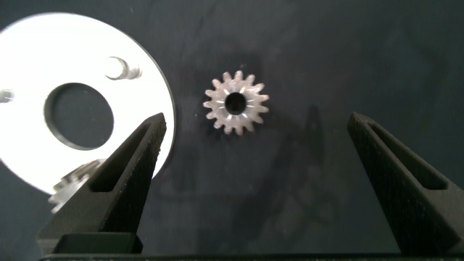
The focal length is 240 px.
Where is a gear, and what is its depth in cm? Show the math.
Location: (234, 104)
Edges: (233, 128), (240, 71)
Size in the image = sqrt((240 - 233)**2 + (128 - 71)**2) = 57 px
True size ~ 3.8 cm
Distance = focal length * true size / size in the image = 240 * 3.8 / 57 = 16.0 cm
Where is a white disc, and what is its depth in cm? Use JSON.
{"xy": [59, 46], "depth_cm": 15.8}
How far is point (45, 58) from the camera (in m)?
0.16
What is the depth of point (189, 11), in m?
0.16
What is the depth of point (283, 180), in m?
0.20
